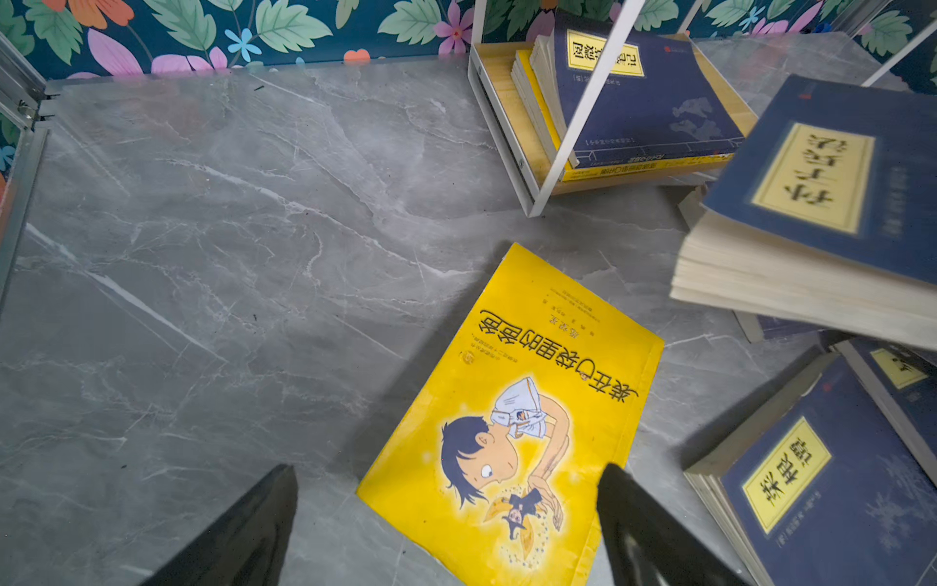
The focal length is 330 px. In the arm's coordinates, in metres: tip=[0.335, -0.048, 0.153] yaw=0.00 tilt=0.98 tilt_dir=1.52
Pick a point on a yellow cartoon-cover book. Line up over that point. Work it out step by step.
Yellow cartoon-cover book: at (522, 416)
Going straight down, the gripper lands at: (430, 489)
Offset right in the picture ≈ 0.063 m
Offset up in the picture ≈ 0.041 m
Picture right, in the arm's axes = (cos(yaw), sin(yaw)) = (cos(0.00), sin(0.00)) = (1.000, 0.000)
Picture up, in the arm's axes = (-sin(yaw), cos(yaw)) = (0.000, 1.000)
Move = offset right × picture right + offset up × picture up = 0.063 × (1.000, 0.000) + 0.041 × (0.000, 1.000) = (0.063, 0.041) m
Goal = tip + move = (0.335, -0.048) + (0.063, 0.041) = (0.398, -0.007) m
Length of the move = √(0.063² + 0.041²) = 0.075 m
Lined up before moving (within 0.02 m)? 0.075 ≥ 0.02, so no
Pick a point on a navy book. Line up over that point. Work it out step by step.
Navy book: at (827, 179)
Going straight down, the gripper lands at: (430, 489)
Offset right in the picture ≈ 0.163 m
Offset up in the picture ≈ 0.107 m
Picture right, in the arm's axes = (cos(yaw), sin(yaw)) = (cos(0.00), sin(0.00)) = (1.000, 0.000)
Picture up, in the arm's axes = (-sin(yaw), cos(yaw)) = (0.000, 1.000)
Move = offset right × picture right + offset up × picture up = 0.163 × (1.000, 0.000) + 0.107 × (0.000, 1.000) = (0.163, 0.107) m
Goal = tip + move = (0.335, -0.048) + (0.163, 0.107) = (0.498, 0.059) m
Length of the move = √(0.163² + 0.107²) = 0.195 m
Lined up before moving (within 0.02 m)? 0.195 ≥ 0.02, so no
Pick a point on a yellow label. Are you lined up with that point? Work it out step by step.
Yellow label: at (798, 458)
Going straight down, the gripper lands at: (430, 489)
Offset right in the picture ≈ 0.265 m
Offset up in the picture ≈ 0.017 m
Picture right, in the arm's axes = (cos(yaw), sin(yaw)) = (cos(0.00), sin(0.00)) = (1.000, 0.000)
Picture up, in the arm's axes = (-sin(yaw), cos(yaw)) = (0.000, 1.000)
Move = offset right × picture right + offset up × picture up = 0.265 × (1.000, 0.000) + 0.017 × (0.000, 1.000) = (0.265, 0.017) m
Goal = tip + move = (0.335, -0.048) + (0.265, 0.017) = (0.600, -0.031) m
Length of the move = √(0.265² + 0.017²) = 0.266 m
Lined up (within 0.02 m)? 0.266 ≥ 0.02, so no
